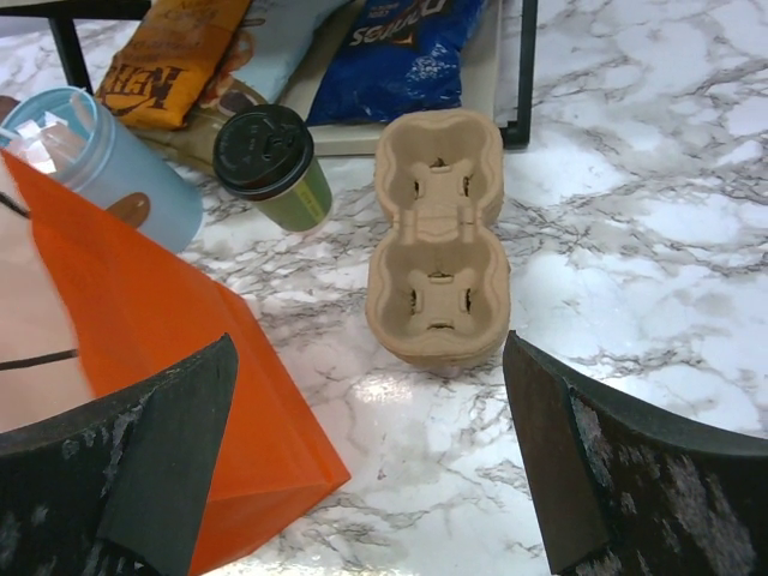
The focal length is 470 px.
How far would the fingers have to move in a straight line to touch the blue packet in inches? roughly 13.7 in
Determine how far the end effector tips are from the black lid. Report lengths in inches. 11.6 in, roughly.
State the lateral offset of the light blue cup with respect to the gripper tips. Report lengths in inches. For the light blue cup: 9.0 in left.
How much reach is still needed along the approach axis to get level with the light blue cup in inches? The light blue cup: 10.4 in.
